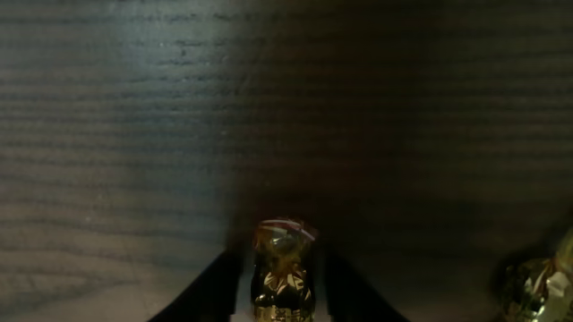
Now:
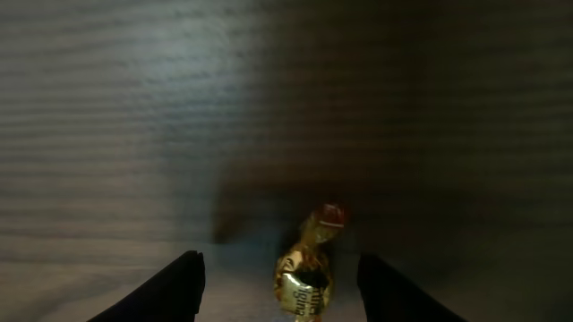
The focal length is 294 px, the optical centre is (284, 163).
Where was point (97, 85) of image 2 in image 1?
[374, 59]
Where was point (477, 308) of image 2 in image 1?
out of view
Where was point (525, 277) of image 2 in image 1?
out of view
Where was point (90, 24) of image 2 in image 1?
out of view
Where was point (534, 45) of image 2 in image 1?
out of view
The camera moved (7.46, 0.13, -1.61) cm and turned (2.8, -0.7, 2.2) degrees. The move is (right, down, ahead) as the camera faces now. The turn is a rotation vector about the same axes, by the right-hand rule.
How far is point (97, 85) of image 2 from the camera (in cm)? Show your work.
In image 1: (374, 59)
Lens distortion: small
With the camera's turn undone = (374, 59) rotated by (-2.8, 0.7, -2.2) degrees = (373, 71)
Parallax in x = 373 − 97 = 276 px
Pixels from centre = 373 − 284 = 89 px
Depth = (focal length × move right − pixels from centre × move ahead) / parallax = (294 × 7.46 − 89 × (-1.61)) / 276 = (2193.24 − (-143.29)) / 276 = 2336.53 / 276 = 8.5 cm
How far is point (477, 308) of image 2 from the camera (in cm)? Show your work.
In image 1: out of view, so can't triangulate
Depth ≈ 10.8 cm
